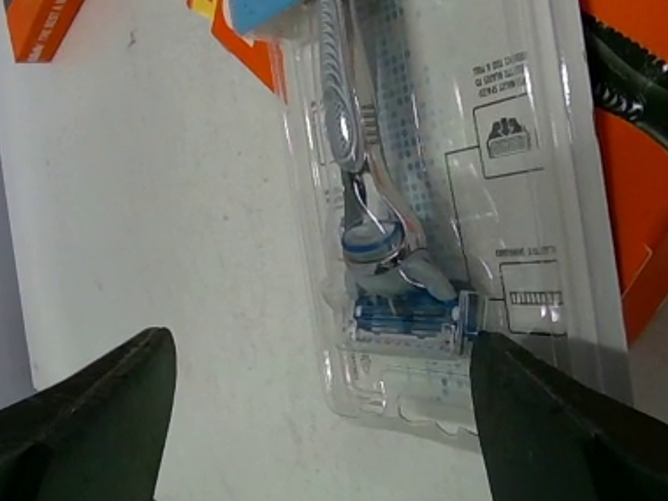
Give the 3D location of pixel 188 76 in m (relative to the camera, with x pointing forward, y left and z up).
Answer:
(0.324, 0.068, 0.082)

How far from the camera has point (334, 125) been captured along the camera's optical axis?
0.535 ft

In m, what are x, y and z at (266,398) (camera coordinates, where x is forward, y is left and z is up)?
(0.307, 0.030, -0.065)

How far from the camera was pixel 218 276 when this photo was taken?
0.330 metres

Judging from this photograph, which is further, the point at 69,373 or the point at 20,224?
the point at 20,224

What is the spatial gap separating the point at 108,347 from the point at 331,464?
0.907ft

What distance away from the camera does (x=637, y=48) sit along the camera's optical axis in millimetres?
122

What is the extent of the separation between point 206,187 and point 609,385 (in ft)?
0.754

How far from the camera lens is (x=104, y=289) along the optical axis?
19.03 inches

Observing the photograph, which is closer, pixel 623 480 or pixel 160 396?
pixel 623 480

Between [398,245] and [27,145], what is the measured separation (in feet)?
1.789

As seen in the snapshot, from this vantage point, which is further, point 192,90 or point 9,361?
point 9,361

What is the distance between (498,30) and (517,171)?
0.029 meters

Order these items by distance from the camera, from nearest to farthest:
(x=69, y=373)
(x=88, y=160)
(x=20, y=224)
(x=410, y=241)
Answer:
(x=410, y=241)
(x=88, y=160)
(x=69, y=373)
(x=20, y=224)

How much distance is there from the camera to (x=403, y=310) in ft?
0.555

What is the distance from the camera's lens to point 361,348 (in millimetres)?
194

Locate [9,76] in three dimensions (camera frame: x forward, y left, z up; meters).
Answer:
(0.630, 0.299, 0.161)

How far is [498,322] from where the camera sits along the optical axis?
6.05 inches

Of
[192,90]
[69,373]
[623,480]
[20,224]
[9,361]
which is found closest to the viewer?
[623,480]

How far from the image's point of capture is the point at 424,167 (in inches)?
6.48

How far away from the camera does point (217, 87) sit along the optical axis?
30.4cm

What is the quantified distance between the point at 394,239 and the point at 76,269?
17.15 inches

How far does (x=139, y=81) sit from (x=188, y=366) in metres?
0.158
